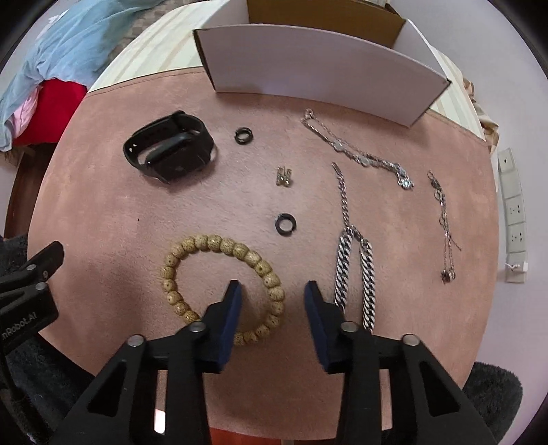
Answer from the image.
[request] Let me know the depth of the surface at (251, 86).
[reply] Around 0.149m.
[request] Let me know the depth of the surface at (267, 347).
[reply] Around 0.118m.
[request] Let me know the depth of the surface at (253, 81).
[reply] Around 0.145m.
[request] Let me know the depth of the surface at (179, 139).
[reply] Around 0.114m.
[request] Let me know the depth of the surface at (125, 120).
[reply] Around 0.148m.
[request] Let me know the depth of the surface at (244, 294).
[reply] Around 0.124m.
